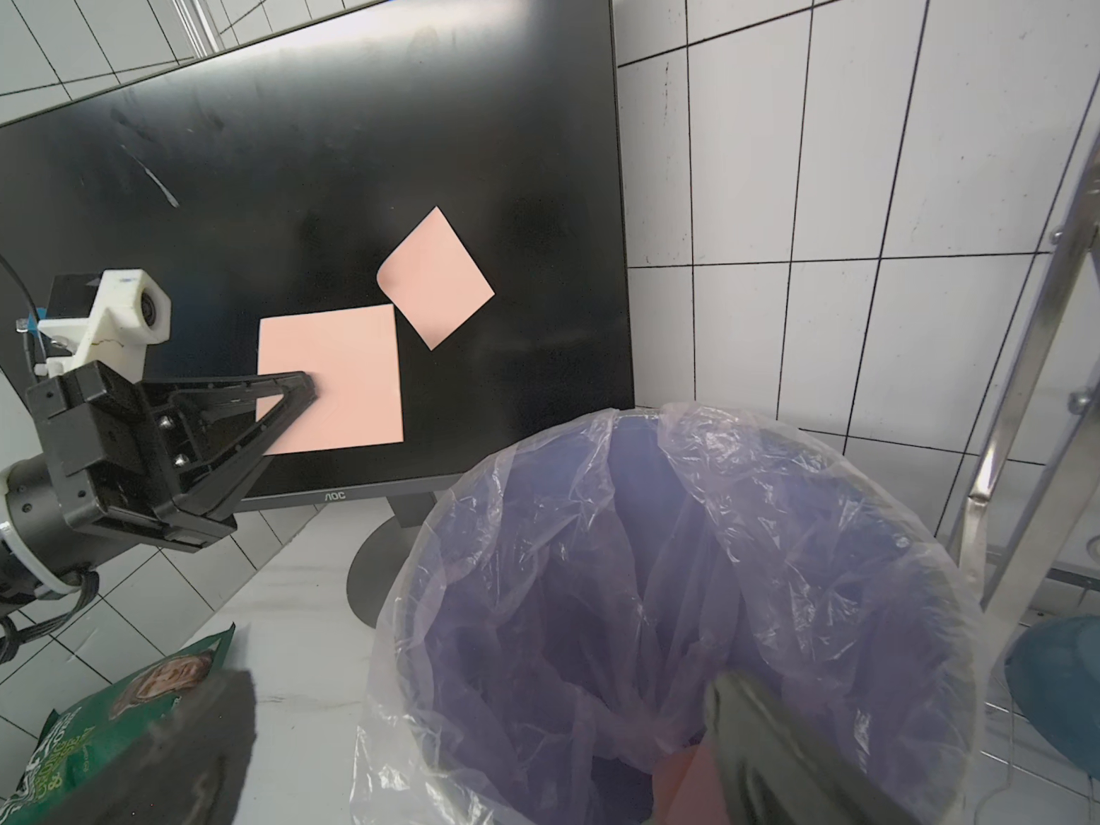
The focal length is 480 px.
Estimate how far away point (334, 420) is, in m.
0.24
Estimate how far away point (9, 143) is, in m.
0.39
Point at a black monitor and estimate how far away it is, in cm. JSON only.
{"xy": [278, 184], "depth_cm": 37.4}
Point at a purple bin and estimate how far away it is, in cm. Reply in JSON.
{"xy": [780, 440], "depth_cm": 27.2}
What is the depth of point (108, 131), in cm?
37.5
